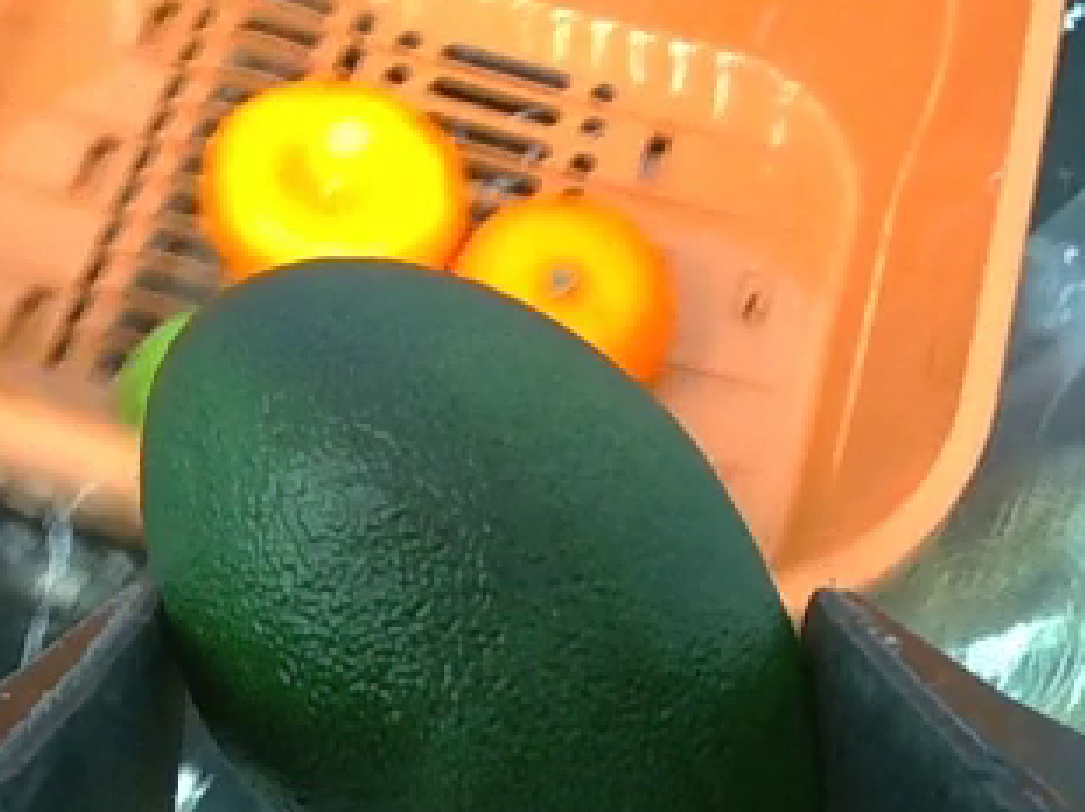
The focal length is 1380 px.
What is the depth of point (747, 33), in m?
0.51
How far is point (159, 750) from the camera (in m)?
0.13
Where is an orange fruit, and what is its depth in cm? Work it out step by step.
Pixel: (575, 257)
Edge pixels: (495, 216), (673, 320)
Apparent size = sqrt((673 - 495)**2 + (320 - 216)**2) = 206 px
Physical size ~ 6.5 cm
Distance = focal length * physical size / apparent size = 1380 * 6.5 / 206 = 43.5 cm
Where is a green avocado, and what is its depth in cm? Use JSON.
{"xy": [488, 649], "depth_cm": 12.0}
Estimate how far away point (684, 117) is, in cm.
51.6
